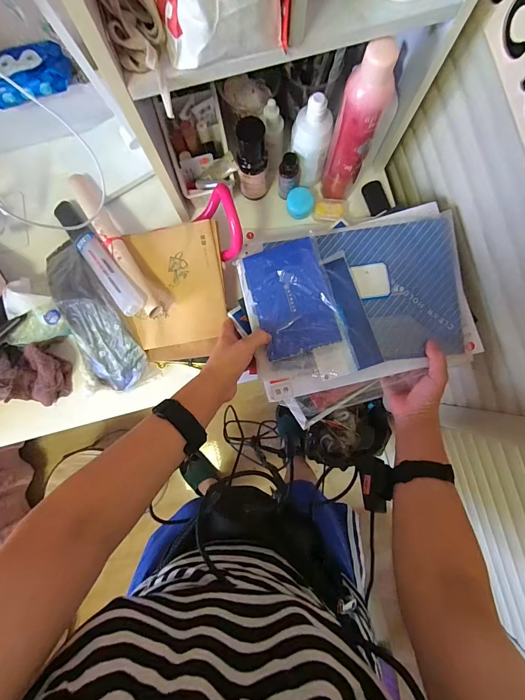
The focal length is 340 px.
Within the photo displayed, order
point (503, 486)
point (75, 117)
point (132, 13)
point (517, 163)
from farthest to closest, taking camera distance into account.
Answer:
1. point (503, 486)
2. point (75, 117)
3. point (517, 163)
4. point (132, 13)

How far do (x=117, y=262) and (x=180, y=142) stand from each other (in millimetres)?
217

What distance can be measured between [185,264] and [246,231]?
140mm

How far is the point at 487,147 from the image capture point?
0.433 meters

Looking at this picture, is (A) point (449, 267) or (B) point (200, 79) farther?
(A) point (449, 267)

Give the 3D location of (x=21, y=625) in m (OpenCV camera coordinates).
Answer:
(-0.138, 0.158, 0.193)

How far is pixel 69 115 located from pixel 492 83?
626mm

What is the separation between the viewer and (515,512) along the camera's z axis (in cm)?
62.4

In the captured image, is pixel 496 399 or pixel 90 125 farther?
pixel 90 125

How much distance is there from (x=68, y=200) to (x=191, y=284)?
29.8cm

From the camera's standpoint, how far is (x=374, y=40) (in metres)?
0.357

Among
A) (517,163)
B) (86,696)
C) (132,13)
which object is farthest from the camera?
(517,163)

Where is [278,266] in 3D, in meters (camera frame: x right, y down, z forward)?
(0.025, -0.127, 0.513)

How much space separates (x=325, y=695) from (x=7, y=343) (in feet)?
2.023

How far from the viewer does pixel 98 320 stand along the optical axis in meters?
0.542

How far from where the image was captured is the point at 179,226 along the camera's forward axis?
1.792ft

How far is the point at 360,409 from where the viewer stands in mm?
1139

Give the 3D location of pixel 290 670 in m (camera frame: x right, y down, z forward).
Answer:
(0.018, 0.204, 0.214)

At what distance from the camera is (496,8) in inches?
14.44

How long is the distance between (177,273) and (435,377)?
0.422 metres

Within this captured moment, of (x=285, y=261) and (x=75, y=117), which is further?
(x=75, y=117)

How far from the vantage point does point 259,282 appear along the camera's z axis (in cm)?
51.8

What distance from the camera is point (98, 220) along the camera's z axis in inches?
21.39
